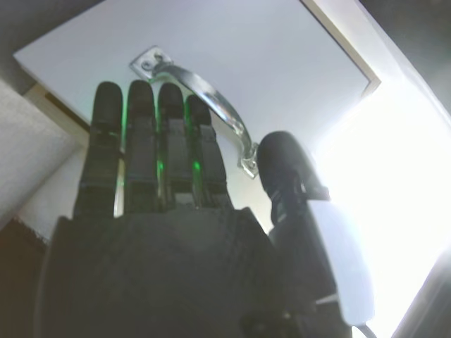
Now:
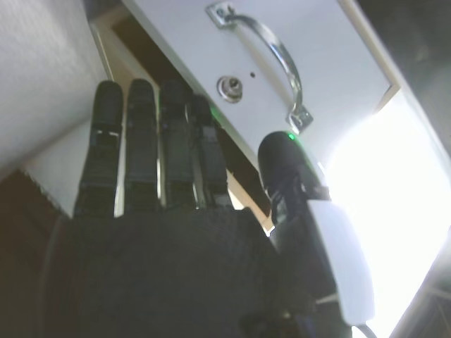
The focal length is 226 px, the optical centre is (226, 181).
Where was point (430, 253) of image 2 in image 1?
[441, 236]
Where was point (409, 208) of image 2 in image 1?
[415, 192]
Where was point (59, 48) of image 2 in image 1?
[3, 124]
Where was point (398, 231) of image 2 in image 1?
[404, 217]
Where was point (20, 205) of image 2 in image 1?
[29, 240]
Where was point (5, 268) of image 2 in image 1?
[28, 297]
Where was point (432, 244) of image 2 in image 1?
[442, 226]
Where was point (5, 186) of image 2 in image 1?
[12, 225]
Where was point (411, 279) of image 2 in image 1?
[421, 264]
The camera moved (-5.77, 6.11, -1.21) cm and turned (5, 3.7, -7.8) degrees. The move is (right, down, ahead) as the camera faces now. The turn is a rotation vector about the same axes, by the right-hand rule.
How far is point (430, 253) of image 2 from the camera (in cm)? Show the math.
Same point in image 1: (441, 236)
Lens distortion: too large to triangulate
Estimated depth ≈ 53.3 cm
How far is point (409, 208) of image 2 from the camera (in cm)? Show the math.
Same point in image 1: (415, 192)
Lens distortion: too large to triangulate
Estimated depth ≈ 54.2 cm
